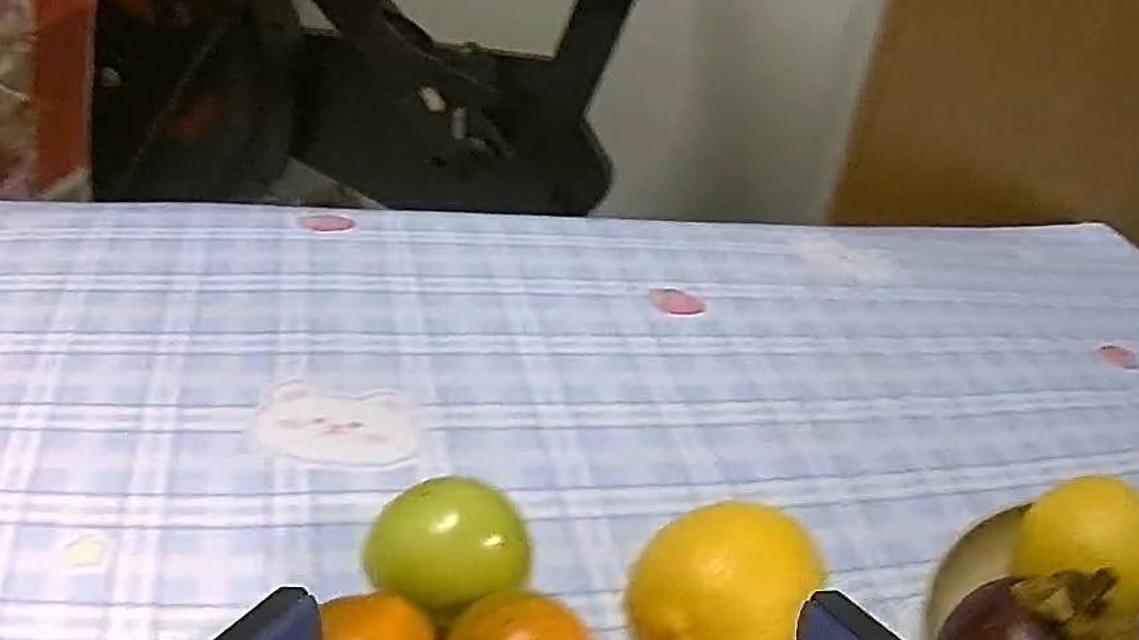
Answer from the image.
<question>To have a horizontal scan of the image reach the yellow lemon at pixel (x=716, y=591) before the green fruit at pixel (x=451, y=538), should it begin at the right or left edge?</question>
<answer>right</answer>
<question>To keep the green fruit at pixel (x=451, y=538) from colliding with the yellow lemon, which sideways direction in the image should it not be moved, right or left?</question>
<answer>right</answer>
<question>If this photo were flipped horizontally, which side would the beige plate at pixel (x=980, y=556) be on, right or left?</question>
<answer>left</answer>
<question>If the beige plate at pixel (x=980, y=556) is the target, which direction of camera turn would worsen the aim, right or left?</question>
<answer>left</answer>
